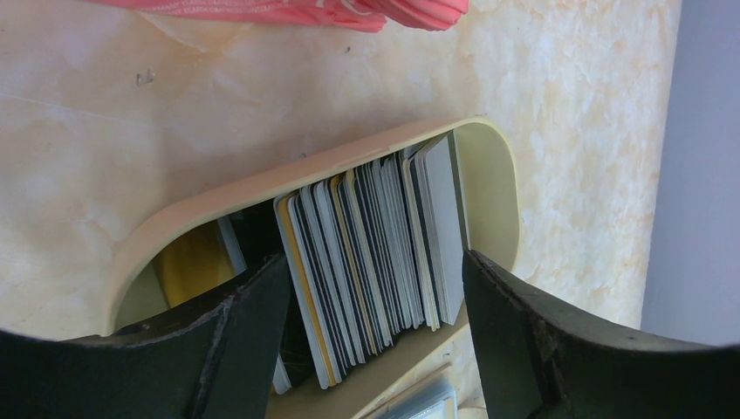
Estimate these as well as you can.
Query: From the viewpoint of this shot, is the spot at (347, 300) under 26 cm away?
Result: yep
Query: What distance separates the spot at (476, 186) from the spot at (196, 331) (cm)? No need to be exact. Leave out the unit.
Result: 17
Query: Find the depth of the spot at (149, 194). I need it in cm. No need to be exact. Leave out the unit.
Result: 14
